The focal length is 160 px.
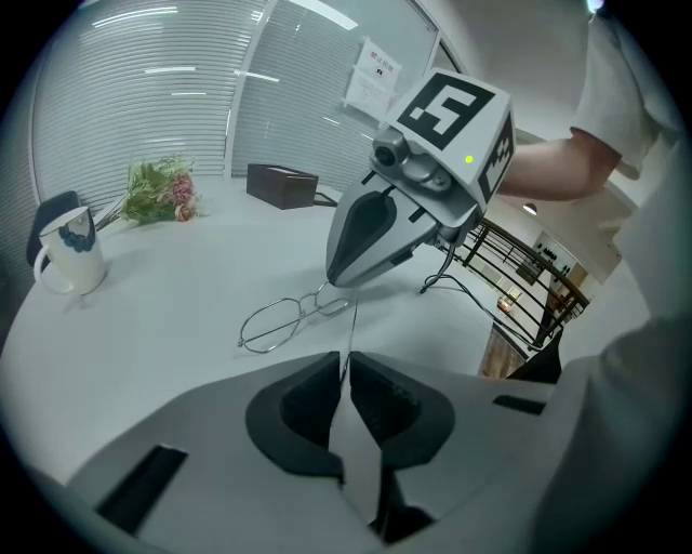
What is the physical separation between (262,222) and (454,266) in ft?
1.70

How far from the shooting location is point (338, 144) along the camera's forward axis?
0.82 m

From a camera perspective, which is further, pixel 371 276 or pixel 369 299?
pixel 369 299

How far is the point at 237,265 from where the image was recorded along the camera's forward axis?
19.5 cm

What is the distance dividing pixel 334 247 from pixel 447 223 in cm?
9.8

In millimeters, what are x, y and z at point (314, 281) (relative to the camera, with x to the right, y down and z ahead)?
(-41, 10, 215)

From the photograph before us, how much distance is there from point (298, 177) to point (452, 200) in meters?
0.41

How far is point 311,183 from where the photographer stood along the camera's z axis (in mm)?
441

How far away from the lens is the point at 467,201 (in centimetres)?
9.2

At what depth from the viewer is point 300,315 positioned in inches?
6.52

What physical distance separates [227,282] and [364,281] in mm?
157

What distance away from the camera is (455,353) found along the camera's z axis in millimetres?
176

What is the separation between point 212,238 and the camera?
0.23 m

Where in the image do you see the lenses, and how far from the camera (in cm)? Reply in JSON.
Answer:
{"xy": [284, 319], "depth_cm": 15.6}

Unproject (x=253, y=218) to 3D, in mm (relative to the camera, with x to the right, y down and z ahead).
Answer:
(-202, -125, 322)

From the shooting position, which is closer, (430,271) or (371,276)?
(371,276)

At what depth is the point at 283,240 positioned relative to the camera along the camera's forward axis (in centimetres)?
27.9

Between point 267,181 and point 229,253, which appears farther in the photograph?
point 267,181
